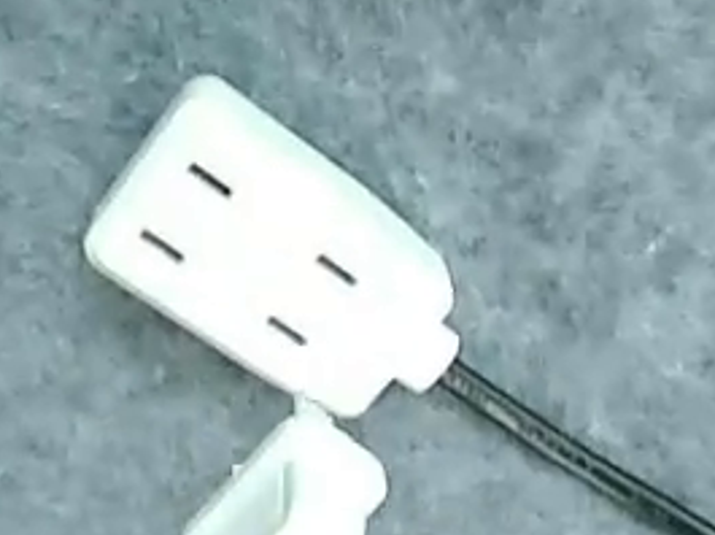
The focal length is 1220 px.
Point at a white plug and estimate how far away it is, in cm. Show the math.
Position in the image: (230, 222)
Edges: (136, 157), (436, 378)
Size in pixels = sqrt((436 - 136)^2 + (378 - 157)^2) = 373 px
Physical size: about 5.7 cm
Distance from the camera = focal length * physical size / size in pixels = 1220 * 5.7 / 373 = 18.6 cm
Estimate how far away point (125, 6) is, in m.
0.193
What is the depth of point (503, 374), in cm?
21.1
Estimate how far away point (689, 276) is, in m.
0.205
